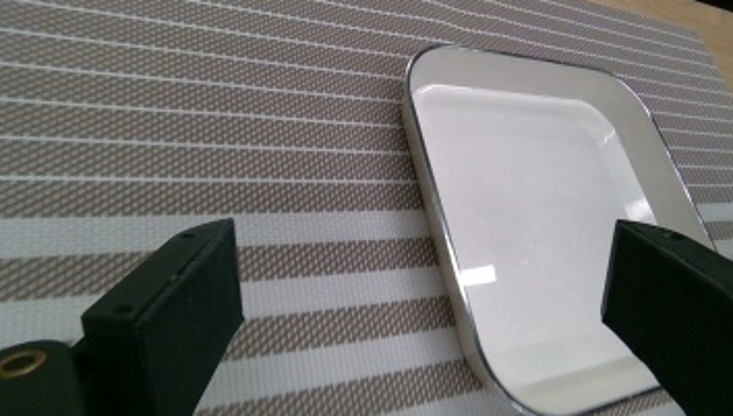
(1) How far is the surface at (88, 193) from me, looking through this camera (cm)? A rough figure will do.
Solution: The camera is 13 centimetres from the surface at (88, 193).
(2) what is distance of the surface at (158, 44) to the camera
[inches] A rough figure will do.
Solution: The surface at (158, 44) sits about 6 inches away.
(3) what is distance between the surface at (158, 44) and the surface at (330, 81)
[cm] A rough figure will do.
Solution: Looks like 6 centimetres.
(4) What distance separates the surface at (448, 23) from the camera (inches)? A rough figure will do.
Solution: 9 inches, roughly.
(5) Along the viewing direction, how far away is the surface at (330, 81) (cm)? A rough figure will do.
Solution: It's 19 centimetres away.
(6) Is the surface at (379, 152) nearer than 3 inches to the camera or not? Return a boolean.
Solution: false
